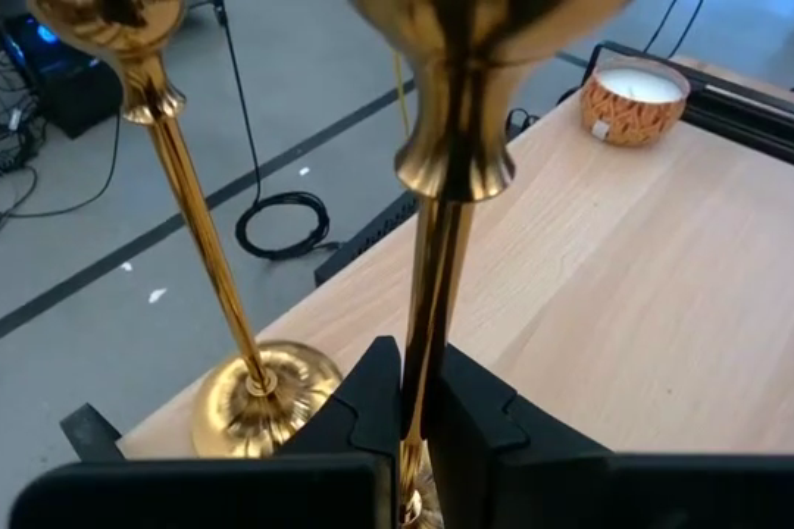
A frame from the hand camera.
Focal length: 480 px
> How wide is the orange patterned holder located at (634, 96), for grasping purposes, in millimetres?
Side to side, the width of the orange patterned holder located at (634, 96) is about 60 millimetres.
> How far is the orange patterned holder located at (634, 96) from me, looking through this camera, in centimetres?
The estimated depth of the orange patterned holder located at (634, 96) from the camera is 29 centimetres.
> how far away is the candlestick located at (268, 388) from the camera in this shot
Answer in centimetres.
The candlestick located at (268, 388) has a depth from the camera of 19 centimetres.
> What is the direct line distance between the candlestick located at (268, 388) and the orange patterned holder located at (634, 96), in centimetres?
The real-world distance between the candlestick located at (268, 388) and the orange patterned holder located at (634, 96) is approximately 28 centimetres.
